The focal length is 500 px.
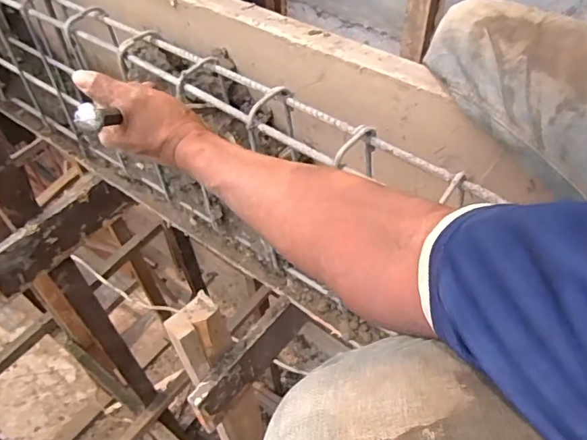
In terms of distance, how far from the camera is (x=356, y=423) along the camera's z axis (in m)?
0.18

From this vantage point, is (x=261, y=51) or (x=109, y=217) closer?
(x=261, y=51)

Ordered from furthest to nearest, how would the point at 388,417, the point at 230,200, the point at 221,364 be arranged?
the point at 221,364, the point at 230,200, the point at 388,417

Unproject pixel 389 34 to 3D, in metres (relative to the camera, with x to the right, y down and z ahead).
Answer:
(0.316, -0.615, 1.654)

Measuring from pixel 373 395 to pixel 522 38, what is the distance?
0.49m

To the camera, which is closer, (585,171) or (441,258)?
(441,258)

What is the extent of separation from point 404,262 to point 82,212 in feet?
3.37

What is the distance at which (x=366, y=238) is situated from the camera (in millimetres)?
288

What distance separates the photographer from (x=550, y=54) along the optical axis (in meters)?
0.52

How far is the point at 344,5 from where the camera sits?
1.70m

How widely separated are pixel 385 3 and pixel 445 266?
5.070 feet

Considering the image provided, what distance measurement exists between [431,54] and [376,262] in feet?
1.56

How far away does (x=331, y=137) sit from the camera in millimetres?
806

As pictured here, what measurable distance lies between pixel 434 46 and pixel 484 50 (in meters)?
0.10

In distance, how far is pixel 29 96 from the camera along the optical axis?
1201 mm

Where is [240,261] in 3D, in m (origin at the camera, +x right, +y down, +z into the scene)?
(-0.102, 0.080, 0.970)

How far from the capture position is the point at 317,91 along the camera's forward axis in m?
0.77

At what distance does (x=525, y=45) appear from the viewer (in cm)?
53.9

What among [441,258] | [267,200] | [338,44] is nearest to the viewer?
[441,258]

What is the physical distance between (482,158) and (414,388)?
0.52 meters

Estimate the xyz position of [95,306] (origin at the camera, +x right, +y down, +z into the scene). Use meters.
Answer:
(-0.539, 0.236, 1.365)

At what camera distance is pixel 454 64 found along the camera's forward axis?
0.61 metres
